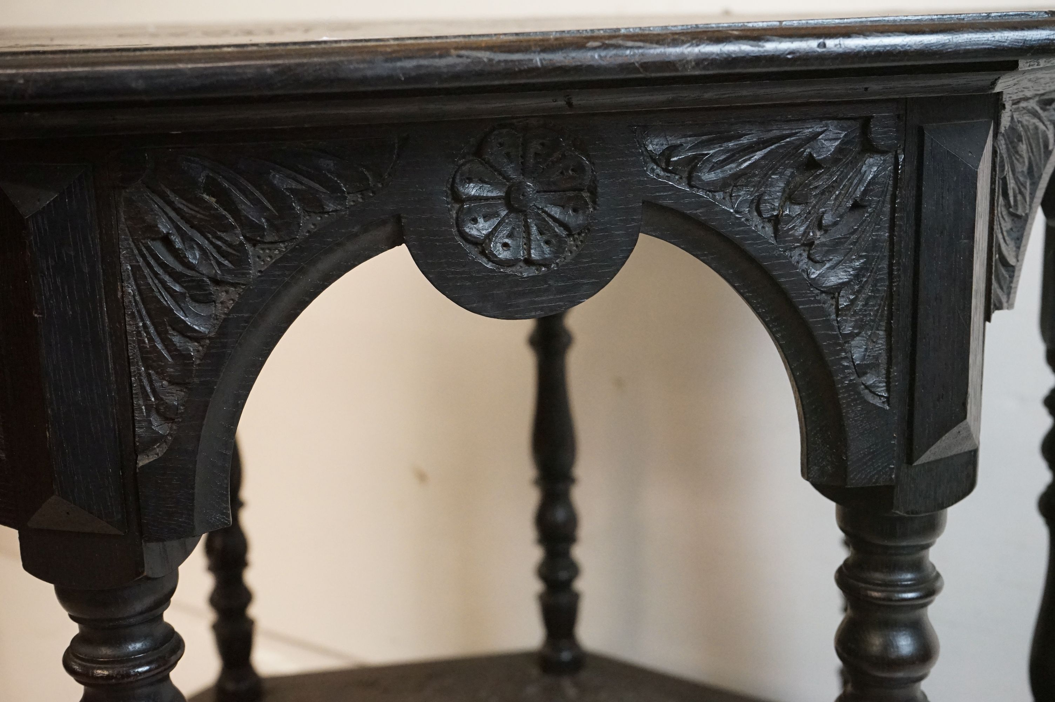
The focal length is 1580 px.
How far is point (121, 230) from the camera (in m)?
0.71
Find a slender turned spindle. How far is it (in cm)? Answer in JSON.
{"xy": [556, 497], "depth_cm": 129.2}
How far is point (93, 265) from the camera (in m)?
0.71
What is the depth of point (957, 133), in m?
0.76
